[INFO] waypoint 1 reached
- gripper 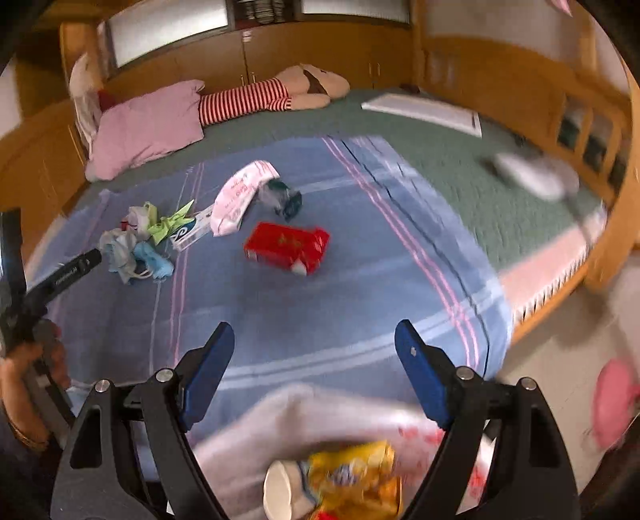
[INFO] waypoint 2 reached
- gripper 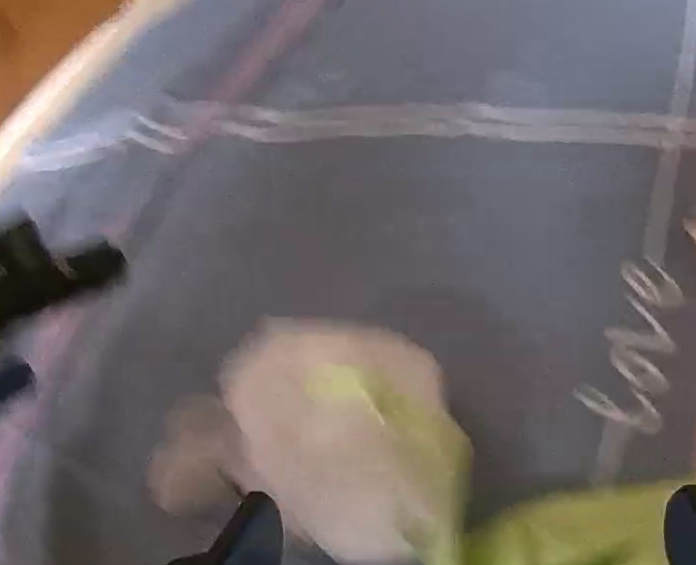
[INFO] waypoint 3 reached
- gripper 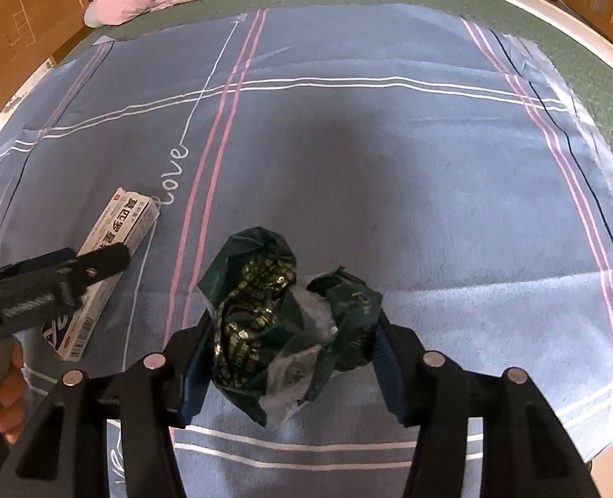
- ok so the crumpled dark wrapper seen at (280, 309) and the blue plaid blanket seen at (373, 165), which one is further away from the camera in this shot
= blue plaid blanket
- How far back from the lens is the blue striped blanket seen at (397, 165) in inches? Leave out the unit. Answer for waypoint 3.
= 8.4
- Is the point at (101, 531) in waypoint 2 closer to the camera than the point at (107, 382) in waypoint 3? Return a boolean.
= False
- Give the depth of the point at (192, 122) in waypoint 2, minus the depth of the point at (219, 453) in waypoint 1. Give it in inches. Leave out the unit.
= 11.0
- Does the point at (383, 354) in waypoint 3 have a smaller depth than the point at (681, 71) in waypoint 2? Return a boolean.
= True
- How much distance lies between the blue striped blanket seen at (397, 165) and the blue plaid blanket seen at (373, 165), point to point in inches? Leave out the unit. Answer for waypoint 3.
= 0.7
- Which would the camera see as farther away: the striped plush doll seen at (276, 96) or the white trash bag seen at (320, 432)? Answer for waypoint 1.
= striped plush doll
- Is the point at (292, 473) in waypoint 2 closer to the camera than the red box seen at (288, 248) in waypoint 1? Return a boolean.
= True
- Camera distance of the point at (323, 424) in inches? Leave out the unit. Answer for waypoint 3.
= 5.6
